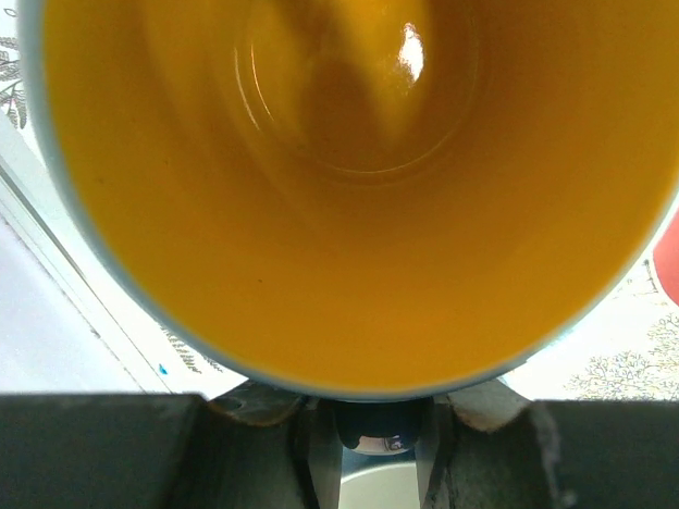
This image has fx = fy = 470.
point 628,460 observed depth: 0.029 m
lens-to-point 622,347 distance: 0.220 m
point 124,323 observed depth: 0.288 m
